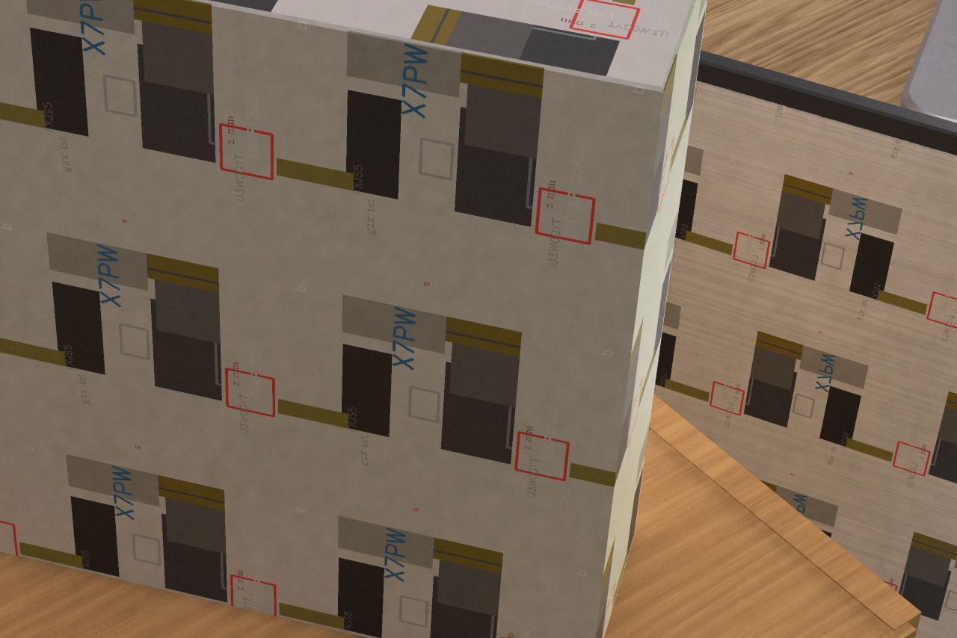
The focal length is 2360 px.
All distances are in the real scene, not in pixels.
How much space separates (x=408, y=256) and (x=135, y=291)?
0.077 metres

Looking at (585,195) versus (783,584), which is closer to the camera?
(585,195)

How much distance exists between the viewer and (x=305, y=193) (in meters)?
0.566

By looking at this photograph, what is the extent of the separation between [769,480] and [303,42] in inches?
19.90

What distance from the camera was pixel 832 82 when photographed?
121.71 inches

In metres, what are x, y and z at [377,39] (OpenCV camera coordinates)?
(-0.023, -0.063, 0.531)

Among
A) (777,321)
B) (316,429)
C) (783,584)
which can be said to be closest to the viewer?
(316,429)

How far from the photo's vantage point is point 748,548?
69.8cm

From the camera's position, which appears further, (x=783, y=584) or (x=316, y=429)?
(x=783, y=584)

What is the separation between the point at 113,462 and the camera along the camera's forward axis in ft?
2.112

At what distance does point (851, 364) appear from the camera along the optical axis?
94.1 cm

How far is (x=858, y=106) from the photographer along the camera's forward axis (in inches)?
34.18

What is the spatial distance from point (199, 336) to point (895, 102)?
2551 millimetres

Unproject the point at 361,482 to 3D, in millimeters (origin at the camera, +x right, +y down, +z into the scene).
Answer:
(-31, 43, 624)

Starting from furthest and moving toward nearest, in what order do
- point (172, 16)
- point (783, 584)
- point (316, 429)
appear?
point (783, 584), point (316, 429), point (172, 16)

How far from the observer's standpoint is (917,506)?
3.188 ft

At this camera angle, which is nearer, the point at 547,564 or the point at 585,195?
the point at 585,195

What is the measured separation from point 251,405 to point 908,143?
344mm

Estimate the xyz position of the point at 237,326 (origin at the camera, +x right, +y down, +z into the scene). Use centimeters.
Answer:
(-6.1, 0.2, 59.9)

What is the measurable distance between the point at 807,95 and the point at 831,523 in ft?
0.694

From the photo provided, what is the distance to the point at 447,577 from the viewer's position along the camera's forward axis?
2.095ft

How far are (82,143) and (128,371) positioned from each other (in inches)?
2.89

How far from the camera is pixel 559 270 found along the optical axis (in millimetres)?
560
